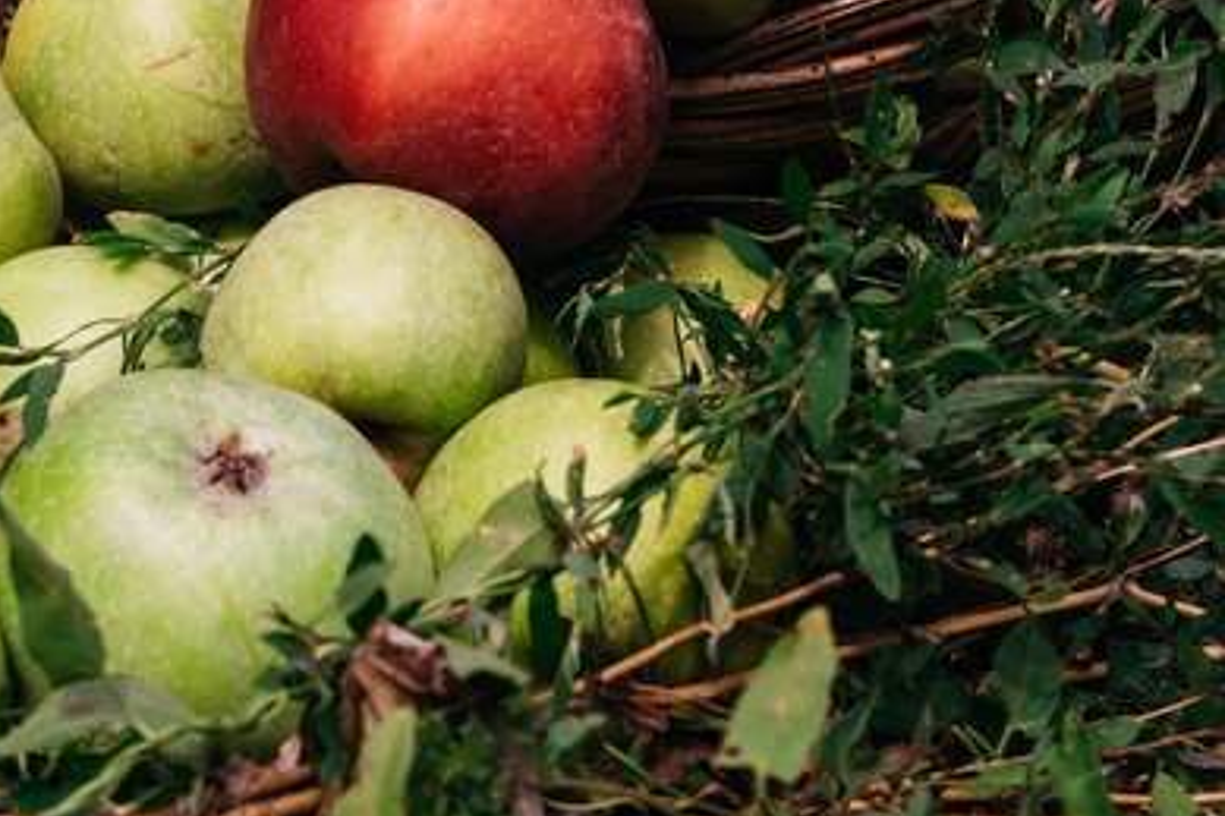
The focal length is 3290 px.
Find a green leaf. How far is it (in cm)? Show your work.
Location: (785, 704)
Opposite edges: (754, 773), (826, 612)
Size in pixels = sqrt((826 - 754)^2 + (773 - 612)^2) = 176 px
Real size: about 2.7 cm
Distance from the camera = focal length * real size / size in pixels = 3290 * 2.7 / 176 = 50.5 cm
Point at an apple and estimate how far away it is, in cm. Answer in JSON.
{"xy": [199, 524], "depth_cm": 58.3}
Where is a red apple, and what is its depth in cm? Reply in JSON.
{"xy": [455, 55], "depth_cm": 68.3}
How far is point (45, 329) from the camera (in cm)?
68.6
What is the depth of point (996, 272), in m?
0.61
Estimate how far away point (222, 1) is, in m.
0.75
